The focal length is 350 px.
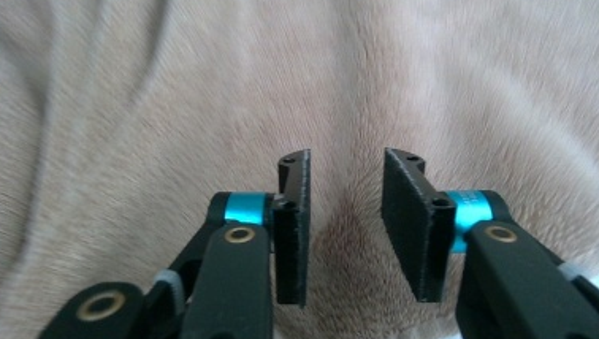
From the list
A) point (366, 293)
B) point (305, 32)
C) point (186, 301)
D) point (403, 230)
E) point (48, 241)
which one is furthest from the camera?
point (305, 32)

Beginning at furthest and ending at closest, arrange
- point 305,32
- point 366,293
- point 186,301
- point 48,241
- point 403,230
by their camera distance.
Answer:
point 305,32, point 48,241, point 366,293, point 403,230, point 186,301

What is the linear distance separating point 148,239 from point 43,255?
0.164 feet

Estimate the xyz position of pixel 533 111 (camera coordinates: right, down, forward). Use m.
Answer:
(0.105, -0.026, 0.150)

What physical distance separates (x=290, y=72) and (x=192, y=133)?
0.192ft

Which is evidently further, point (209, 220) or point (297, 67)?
point (297, 67)

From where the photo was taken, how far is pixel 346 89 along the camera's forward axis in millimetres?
168

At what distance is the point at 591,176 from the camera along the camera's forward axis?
0.435 ft

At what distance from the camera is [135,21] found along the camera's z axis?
20.7cm

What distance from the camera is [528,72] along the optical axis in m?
0.159

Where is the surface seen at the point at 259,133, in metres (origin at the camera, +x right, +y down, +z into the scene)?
(-0.019, -0.017, 0.166)

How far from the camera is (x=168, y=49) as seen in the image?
7.52 inches

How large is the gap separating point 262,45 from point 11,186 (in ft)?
0.475

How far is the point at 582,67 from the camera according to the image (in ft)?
0.503

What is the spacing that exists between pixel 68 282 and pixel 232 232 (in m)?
0.117

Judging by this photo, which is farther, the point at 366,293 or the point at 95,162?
the point at 95,162

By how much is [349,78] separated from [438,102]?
0.044m

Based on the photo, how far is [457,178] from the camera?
0.147 meters

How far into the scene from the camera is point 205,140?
167 mm

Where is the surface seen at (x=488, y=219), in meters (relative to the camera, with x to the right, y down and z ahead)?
(0.045, 0.012, 0.079)

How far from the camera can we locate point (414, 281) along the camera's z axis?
87 millimetres

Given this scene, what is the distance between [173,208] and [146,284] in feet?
0.111

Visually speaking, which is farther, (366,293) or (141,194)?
(141,194)
